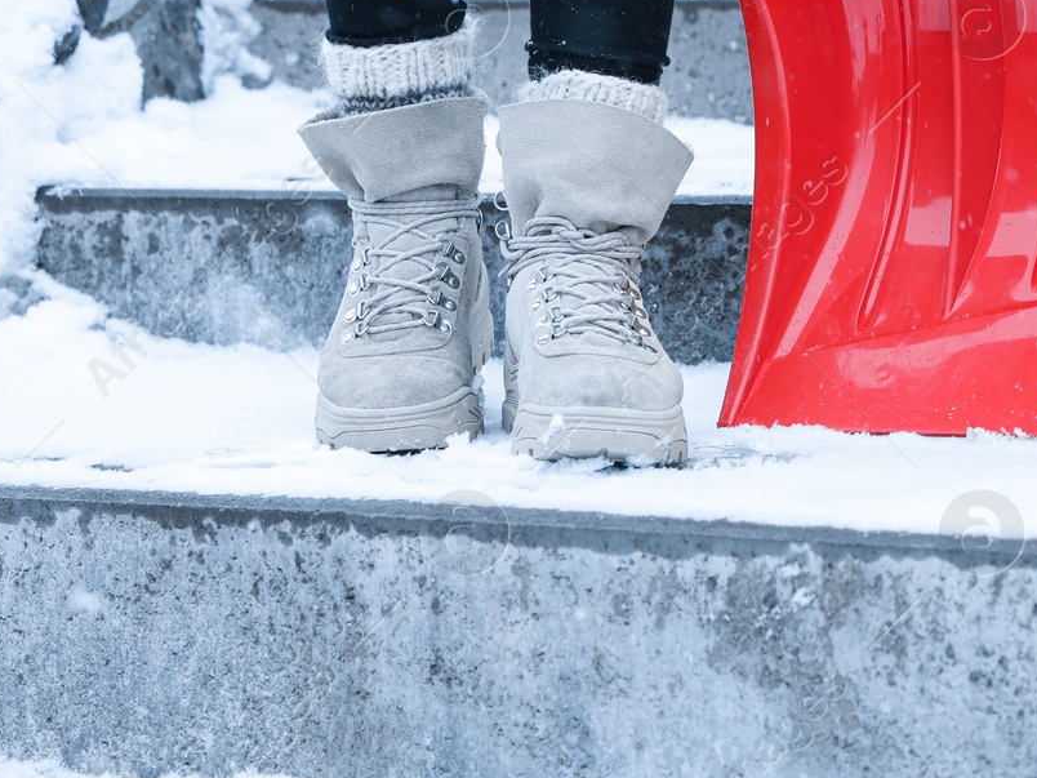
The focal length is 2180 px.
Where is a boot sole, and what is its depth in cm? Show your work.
Location: (597, 435)
Opposite edges: (504, 422), (689, 440)
Span in pixels = √((689 − 504)² + (440 − 422)²) = 186 px
True span ≈ 10.3 cm
Depth = focal length × true span ÷ span in pixels = 2180 × 10.3 ÷ 186 = 120.7 cm
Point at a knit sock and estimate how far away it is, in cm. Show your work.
Location: (397, 71)
Opposite edges: (325, 78), (472, 65)
Span in pixels = √((472 − 325)² + (78 − 65)²) = 148 px
True span ≈ 8.9 cm
Depth = focal length × true span ÷ span in pixels = 2180 × 8.9 ÷ 148 = 131.1 cm
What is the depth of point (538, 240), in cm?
129.7
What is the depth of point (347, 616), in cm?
115.0
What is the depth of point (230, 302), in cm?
153.1
